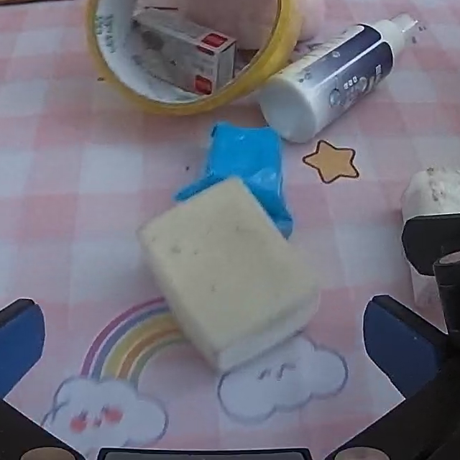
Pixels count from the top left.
[request] What is the distance between the camera and the cream sponge block at <239, 289>?
Options: 0.163 metres | 1.055 metres | 0.303 metres | 0.566 metres
[reply] 0.163 metres
[request] How much is the width of the cream sponge block at <239, 289>?
Options: 0.066 metres | 0.043 metres
[reply] 0.043 metres
[request] How far does the small carton at <191, 55> sit from the cream sponge block at <239, 289>?
Options: 0.319 metres | 0.081 metres | 0.128 metres | 0.202 metres
[reply] 0.128 metres
[request] Depth of the yellow tape roll at <116, 42> from the viewer?
Options: 0.095 metres | 0.152 metres | 0.242 metres | 0.385 metres
[reply] 0.242 metres
